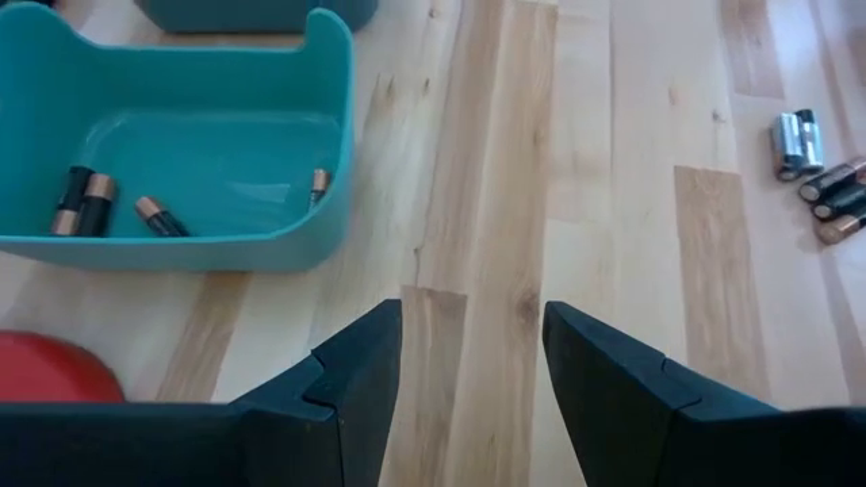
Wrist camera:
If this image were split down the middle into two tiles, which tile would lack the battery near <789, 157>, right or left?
left
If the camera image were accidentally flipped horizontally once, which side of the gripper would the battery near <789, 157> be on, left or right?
left
